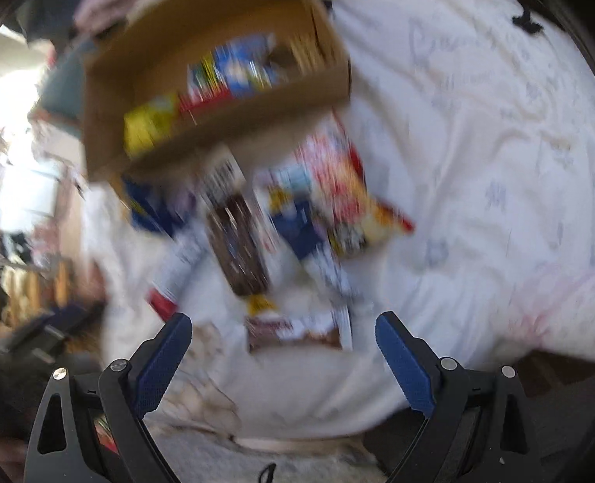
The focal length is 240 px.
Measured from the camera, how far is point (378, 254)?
165mm

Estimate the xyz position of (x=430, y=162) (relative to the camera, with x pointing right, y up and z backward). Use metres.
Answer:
(0.104, 0.061, -0.160)

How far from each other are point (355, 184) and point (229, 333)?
154 millimetres

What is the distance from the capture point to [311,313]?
6.76 inches

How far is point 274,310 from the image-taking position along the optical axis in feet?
0.59

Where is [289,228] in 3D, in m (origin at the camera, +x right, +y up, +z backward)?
(-0.005, 0.008, -0.150)

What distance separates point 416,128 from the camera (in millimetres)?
166

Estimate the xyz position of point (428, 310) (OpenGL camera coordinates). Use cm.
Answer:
(9.3, -4.8, -14.7)

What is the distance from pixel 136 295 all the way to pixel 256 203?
0.624 ft

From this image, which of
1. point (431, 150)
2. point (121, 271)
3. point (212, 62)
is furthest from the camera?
point (121, 271)

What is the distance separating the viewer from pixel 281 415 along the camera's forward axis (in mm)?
163

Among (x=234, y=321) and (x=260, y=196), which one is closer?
(x=260, y=196)

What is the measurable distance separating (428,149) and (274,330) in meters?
0.18

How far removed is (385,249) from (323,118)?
132 millimetres

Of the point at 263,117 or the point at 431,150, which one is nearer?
the point at 431,150

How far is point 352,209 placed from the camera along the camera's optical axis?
137 millimetres

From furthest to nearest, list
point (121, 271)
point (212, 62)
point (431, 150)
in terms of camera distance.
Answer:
1. point (121, 271)
2. point (212, 62)
3. point (431, 150)

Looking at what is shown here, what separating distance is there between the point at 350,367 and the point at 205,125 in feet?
0.71

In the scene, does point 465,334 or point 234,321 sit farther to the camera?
point 234,321

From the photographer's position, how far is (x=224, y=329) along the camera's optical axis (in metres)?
0.19

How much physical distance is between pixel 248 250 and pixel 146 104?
275mm

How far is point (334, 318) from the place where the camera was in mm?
159

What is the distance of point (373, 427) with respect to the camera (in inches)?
5.57
